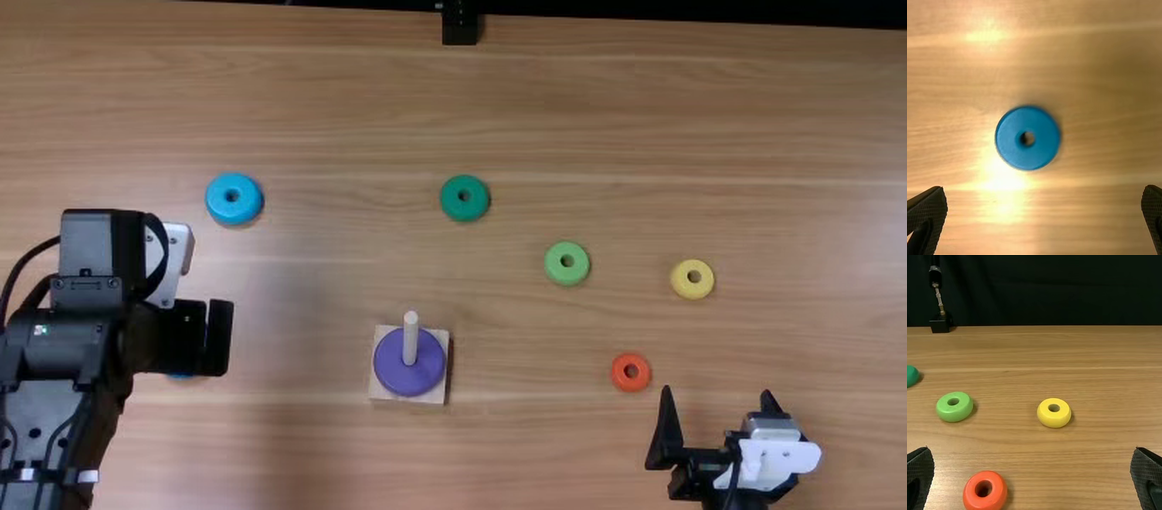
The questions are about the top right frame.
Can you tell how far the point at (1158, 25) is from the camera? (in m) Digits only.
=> 0.210
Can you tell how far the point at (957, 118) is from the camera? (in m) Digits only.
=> 0.232
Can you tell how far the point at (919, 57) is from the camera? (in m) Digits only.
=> 0.227
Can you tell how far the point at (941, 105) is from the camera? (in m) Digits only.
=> 0.231
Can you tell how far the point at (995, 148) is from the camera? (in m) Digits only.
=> 0.233
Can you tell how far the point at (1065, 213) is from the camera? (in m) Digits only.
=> 0.236
